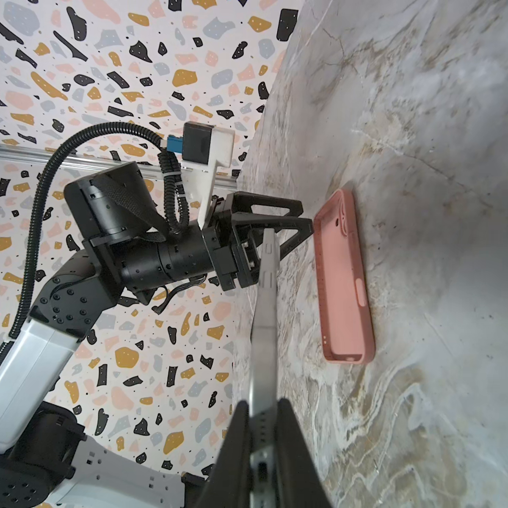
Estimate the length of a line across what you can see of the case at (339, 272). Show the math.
Physical size: about 15.4 cm
Edges: (331, 196), (350, 363)
Size in the image = sqrt((350 - 331)^2 + (363 - 196)^2) = 168 px
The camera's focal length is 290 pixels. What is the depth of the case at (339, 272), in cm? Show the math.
Distance from the camera = focal length * physical size / size in the image = 290 * 15.4 / 168 = 26.6 cm
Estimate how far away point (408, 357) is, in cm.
19.2
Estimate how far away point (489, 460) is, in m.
0.138
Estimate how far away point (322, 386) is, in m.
0.303
